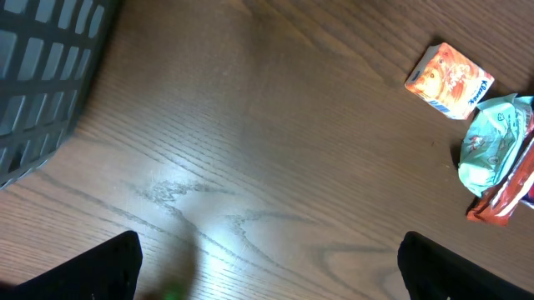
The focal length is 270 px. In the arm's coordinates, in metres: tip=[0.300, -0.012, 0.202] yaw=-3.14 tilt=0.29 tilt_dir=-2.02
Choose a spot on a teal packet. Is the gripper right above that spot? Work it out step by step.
Teal packet: pixel (499, 129)
Where the gripper would land: (242, 143)
Error right in the picture ≈ 0.281 m
Error up in the picture ≈ 0.021 m
Picture right, in the arm's axes = (cos(yaw), sin(yaw)) = (cos(-3.14), sin(-3.14)) = (-1.000, -0.002)
Picture up, in the arm's axes = (-sin(yaw), cos(yaw)) = (0.002, -1.000)
Move = error right * picture right + error up * picture up = 0.281 * (-1.000, -0.002) + 0.021 * (0.002, -1.000) = (-0.281, -0.022) m
Target = tip + move = (0.300, -0.012) + (-0.281, -0.022) = (0.019, -0.034) m
Distance to move = sqrt((-0.281)^2 + (-0.022)^2) = 0.282 m
Lined up (within 0.02 m)? 0.282 >= 0.02, so no
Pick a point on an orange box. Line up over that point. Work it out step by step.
Orange box: pixel (449, 82)
Where the gripper would land: (242, 143)
Error right in the picture ≈ 0.215 m
Error up in the picture ≈ 0.071 m
Picture right, in the arm's axes = (cos(yaw), sin(yaw)) = (cos(-3.14), sin(-3.14)) = (-1.000, -0.002)
Picture up, in the arm's axes = (-sin(yaw), cos(yaw)) = (0.002, -1.000)
Move = error right * picture right + error up * picture up = 0.215 * (-1.000, -0.002) + 0.071 * (0.002, -1.000) = (-0.215, -0.071) m
Target = tip + move = (0.300, -0.012) + (-0.215, -0.071) = (0.085, -0.083) m
Distance to move = sqrt((-0.215)^2 + (-0.071)^2) = 0.226 m
Lined up before the move (within 0.02 m)? 0.226 >= 0.02, so no
